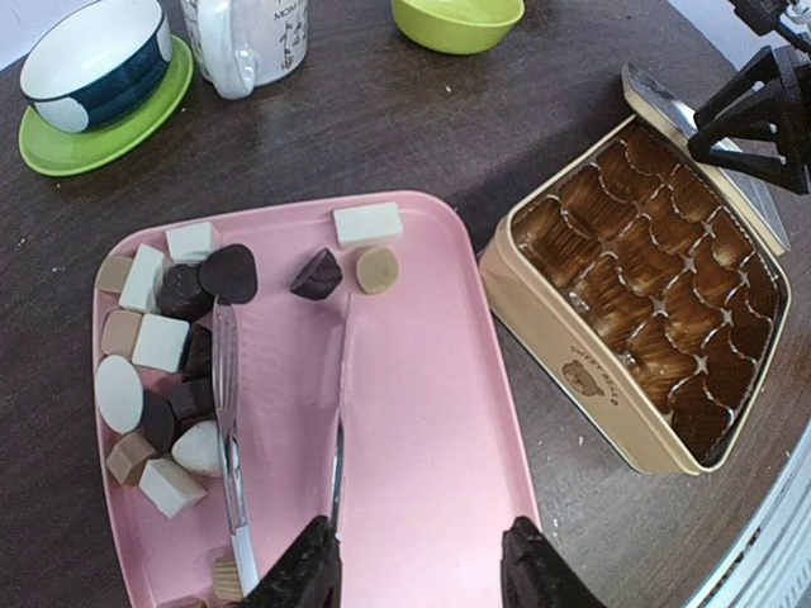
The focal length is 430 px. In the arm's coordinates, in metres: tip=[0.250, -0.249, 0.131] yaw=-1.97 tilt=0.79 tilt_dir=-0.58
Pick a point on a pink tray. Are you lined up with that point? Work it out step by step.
Pink tray: at (437, 481)
Where the gripper would land if lowered vertically: (379, 498)
Gap right in the picture ≈ 0.030 m
Gap up in the picture ≈ 0.009 m
Picture right, in the arm's axes = (cos(yaw), sin(yaw)) = (cos(-1.97), sin(-1.97)) = (-0.389, -0.921)
Picture up, in the arm's axes = (-sin(yaw), cos(yaw)) = (0.921, -0.389)
Move = gap right × picture right + gap up × picture up = 0.030 × (-0.389, -0.921) + 0.009 × (0.921, -0.389) = (-0.003, -0.031) m
Target = tip + move = (0.250, -0.249) + (-0.003, -0.031) = (0.247, -0.280) m
Length of the move = √((-0.003)² + (-0.031)²) = 0.031 m
Lined up (within 0.02 m)? 0.031 ≥ 0.02, so no
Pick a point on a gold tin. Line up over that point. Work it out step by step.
Gold tin: at (657, 364)
Where the gripper would land if lowered vertically: (379, 498)
Gap right in the picture ≈ 0.160 m
Gap up in the picture ≈ 0.069 m
Picture right, in the arm's axes = (cos(yaw), sin(yaw)) = (cos(-1.97), sin(-1.97)) = (-0.389, -0.921)
Picture up, in the arm's axes = (-sin(yaw), cos(yaw)) = (0.921, -0.389)
Move = gap right × picture right + gap up × picture up = 0.160 × (-0.389, -0.921) + 0.069 × (0.921, -0.389) = (0.001, -0.174) m
Target = tip + move = (0.250, -0.249) + (0.001, -0.174) = (0.251, -0.423) m
Length of the move = √(0.001² + (-0.174)²) = 0.174 m
Lined up to begin with (within 0.02 m)? 0.174 ≥ 0.02, so no
